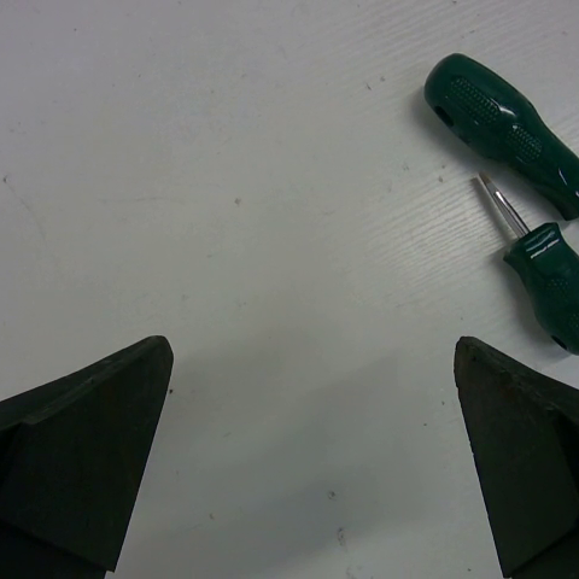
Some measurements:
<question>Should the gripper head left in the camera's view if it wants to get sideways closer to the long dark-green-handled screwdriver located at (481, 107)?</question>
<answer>no</answer>
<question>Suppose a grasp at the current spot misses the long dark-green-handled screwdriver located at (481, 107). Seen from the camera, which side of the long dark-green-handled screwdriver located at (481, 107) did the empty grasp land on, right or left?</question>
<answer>left</answer>
